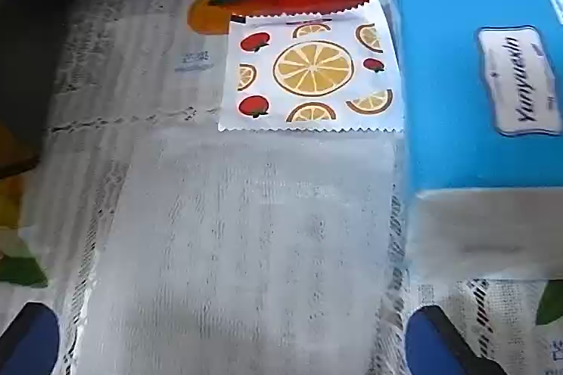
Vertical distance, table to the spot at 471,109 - 55mm
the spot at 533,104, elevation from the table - 56mm
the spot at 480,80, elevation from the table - 56mm
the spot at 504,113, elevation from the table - 56mm
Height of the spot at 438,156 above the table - 53mm
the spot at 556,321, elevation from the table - 0mm
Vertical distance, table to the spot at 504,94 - 56mm
